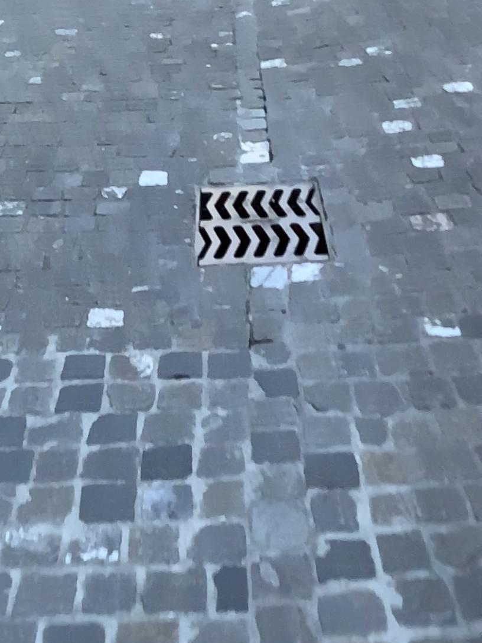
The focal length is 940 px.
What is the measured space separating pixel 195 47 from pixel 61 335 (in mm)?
2271

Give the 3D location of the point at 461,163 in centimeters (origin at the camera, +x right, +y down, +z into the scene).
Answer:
(69, -49, 295)

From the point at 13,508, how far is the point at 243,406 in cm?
53

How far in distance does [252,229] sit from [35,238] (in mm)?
619

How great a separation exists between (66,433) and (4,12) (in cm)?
340

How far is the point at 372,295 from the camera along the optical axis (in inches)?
91.8

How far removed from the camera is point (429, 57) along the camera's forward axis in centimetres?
380

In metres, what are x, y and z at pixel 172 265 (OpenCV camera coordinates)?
(-0.18, -0.15, 2.52)

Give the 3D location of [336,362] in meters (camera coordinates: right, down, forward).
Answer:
(0.21, 0.09, 2.11)

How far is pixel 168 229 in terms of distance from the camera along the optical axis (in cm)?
269

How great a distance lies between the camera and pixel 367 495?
1.76 metres

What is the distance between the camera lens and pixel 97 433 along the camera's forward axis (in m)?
1.93

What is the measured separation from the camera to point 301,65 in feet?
12.6

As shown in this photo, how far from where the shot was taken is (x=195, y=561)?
163cm

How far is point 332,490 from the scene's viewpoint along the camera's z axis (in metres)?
1.78

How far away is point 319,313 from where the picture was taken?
7.48 feet
